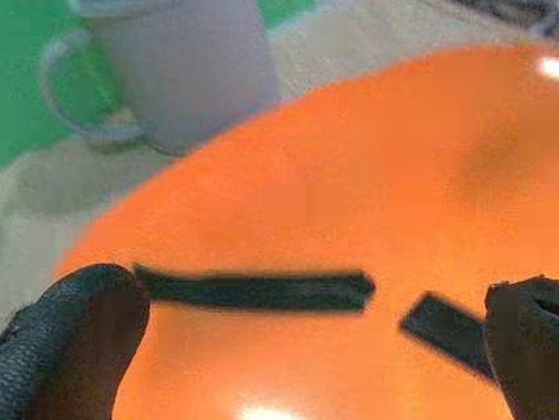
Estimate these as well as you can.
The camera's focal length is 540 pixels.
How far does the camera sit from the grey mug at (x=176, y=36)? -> 23.0 cm.
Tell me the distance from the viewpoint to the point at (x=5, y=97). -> 30.5 cm.
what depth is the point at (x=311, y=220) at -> 21.7 cm.
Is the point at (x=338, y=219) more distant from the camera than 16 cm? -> Yep.
